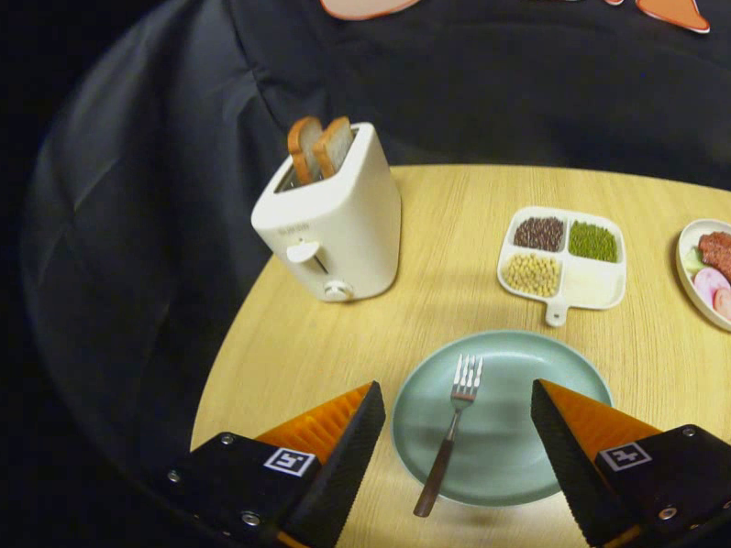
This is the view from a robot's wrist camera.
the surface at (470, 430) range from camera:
24 cm
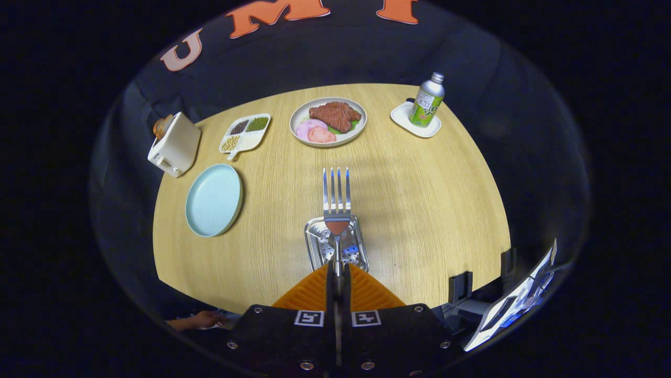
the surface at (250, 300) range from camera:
27 cm
